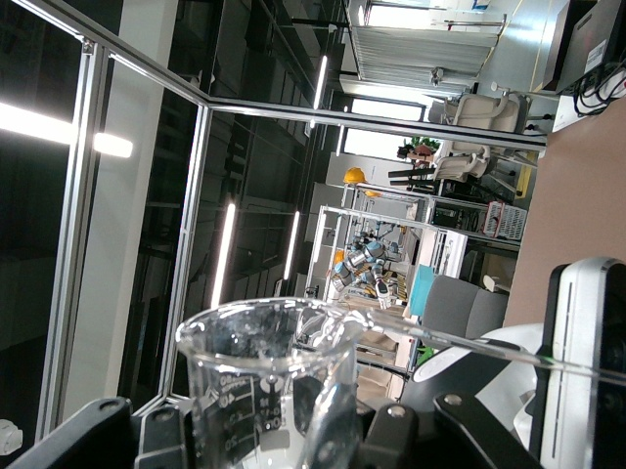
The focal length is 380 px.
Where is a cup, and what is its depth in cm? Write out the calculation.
Location: (272, 362)
Opposite edges: (190, 383), (355, 383)
Size in pixels = 355 - 190 = 165 px
Real size ~ 4.6 cm
Depth = focal length * real size / size in pixels = 380 * 4.6 / 165 = 10.6 cm
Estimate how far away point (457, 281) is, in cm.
212.3
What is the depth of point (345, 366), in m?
0.105
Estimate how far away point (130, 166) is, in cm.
242.4
